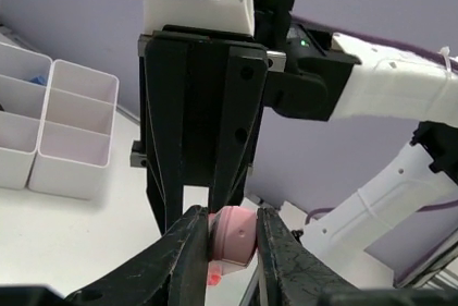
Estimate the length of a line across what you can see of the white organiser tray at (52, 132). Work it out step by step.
True span ~ 18.9 cm
Edge pixels: (23, 187), (48, 58)
Apparent span = sqrt((48 - 23)**2 + (187 - 58)**2) = 131 px
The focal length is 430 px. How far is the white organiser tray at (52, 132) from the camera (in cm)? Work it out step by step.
Distance = focal length * true span / apparent span = 430 * 18.9 / 131 = 62.0 cm
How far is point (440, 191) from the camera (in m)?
0.479
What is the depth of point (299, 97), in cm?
31.5
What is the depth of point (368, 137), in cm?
78.8
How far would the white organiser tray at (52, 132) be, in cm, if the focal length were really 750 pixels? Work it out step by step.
Distance = focal length * true span / apparent span = 750 * 18.9 / 131 = 108.2 cm
